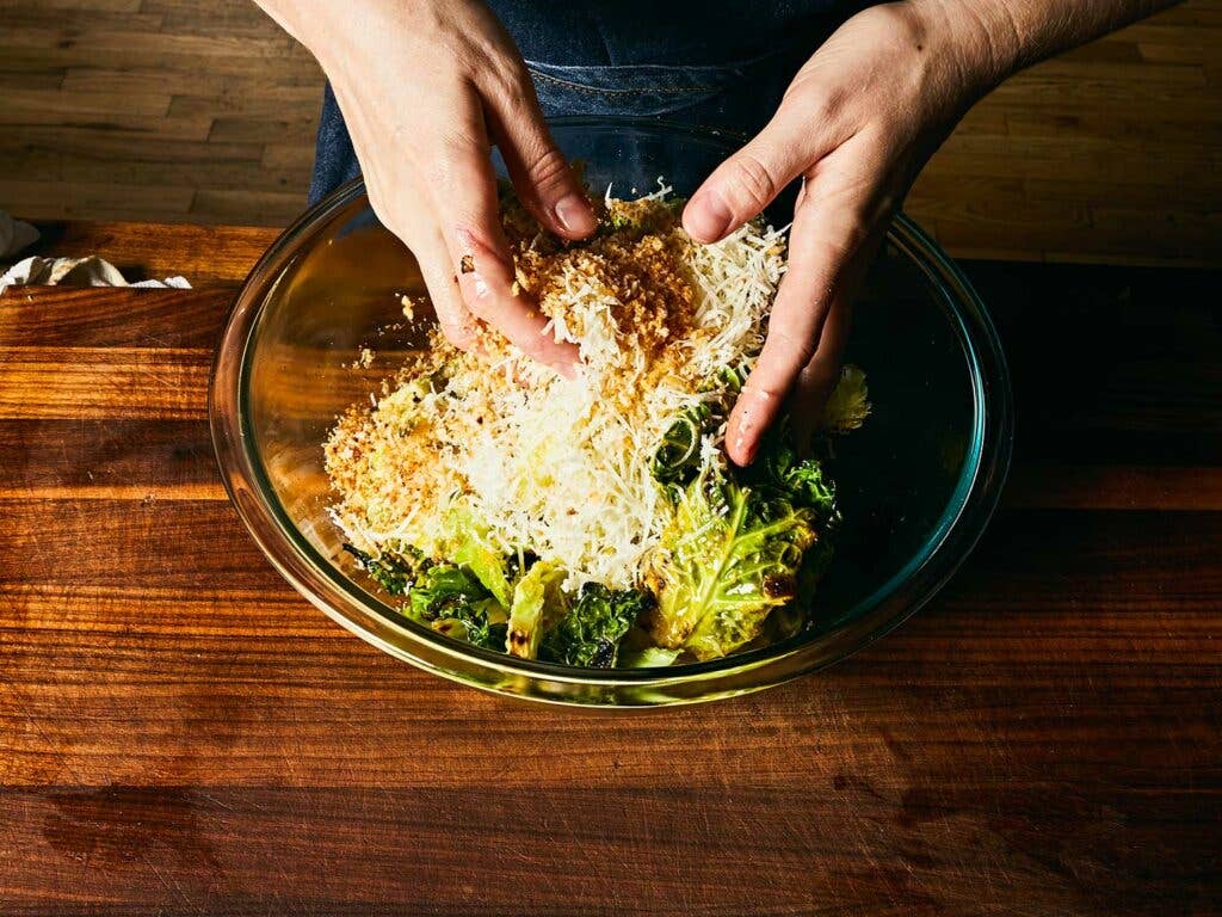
Compared to 0.6 metres, is the clear glass bowl @ (875,467) wider?
Answer:
No.
From the camera, how far is the food in bowl @ (599,459)? No need to be exact.
Answer:
0.56 metres.
how wide the green leafy vegetable @ (724,566) is? No need to be exact.
Answer:
0.06 metres.
For my lab report, what is the width of the food in bowl @ (599,459)? No need to be exact.
Answer:
0.19 metres.
Please tell me the depth of the green leafy vegetable @ (724,566) as seen from the camera. No need to be exact.
Answer:
0.55 metres.
